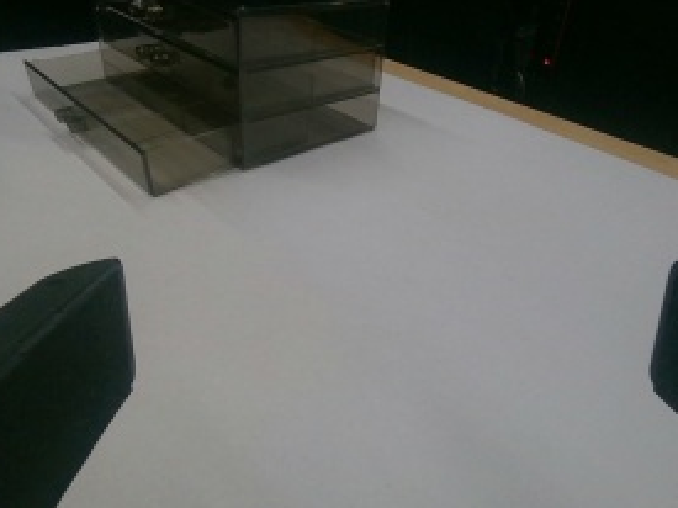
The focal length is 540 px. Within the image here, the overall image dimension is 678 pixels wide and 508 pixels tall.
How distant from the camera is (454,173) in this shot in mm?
392

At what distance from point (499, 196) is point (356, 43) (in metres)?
0.152

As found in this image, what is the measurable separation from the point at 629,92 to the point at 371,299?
78.88 inches

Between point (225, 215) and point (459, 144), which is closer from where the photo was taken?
point (225, 215)

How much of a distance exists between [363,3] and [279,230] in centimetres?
18.2

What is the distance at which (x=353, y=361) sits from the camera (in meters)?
0.236

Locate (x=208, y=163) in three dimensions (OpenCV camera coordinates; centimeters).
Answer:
(-8.8, -6.1, 35.9)

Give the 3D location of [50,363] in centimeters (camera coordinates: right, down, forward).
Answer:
(-3.7, 1.4, 6.8)

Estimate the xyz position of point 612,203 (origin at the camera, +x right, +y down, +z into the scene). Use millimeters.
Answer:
(188, -35, 369)

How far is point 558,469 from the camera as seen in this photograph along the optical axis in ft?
0.648

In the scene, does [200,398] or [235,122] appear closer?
[200,398]

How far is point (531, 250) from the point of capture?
1.036 ft

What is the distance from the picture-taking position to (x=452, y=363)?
0.237 metres

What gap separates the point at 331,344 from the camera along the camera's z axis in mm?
243

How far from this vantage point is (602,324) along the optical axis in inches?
10.44

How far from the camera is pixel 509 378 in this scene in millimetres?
232

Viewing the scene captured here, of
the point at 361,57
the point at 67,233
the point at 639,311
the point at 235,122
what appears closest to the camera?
the point at 639,311

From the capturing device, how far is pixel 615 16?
6.129 feet

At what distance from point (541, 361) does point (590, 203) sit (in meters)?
0.171

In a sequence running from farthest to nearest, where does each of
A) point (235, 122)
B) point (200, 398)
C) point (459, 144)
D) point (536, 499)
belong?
point (459, 144), point (235, 122), point (200, 398), point (536, 499)

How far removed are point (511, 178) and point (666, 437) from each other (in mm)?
220

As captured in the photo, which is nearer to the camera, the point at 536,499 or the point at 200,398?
the point at 536,499

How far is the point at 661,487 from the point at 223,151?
0.984ft
